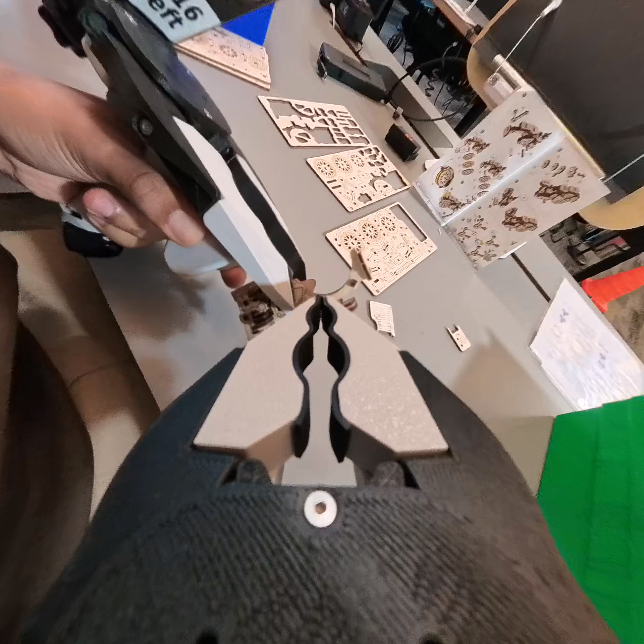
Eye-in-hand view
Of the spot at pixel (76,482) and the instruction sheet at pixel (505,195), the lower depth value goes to the spot at pixel (76,482).
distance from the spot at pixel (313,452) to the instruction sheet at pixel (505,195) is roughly 16.5 inches
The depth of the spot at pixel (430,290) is 13.7 inches.
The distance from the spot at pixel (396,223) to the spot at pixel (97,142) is 12.9 inches.
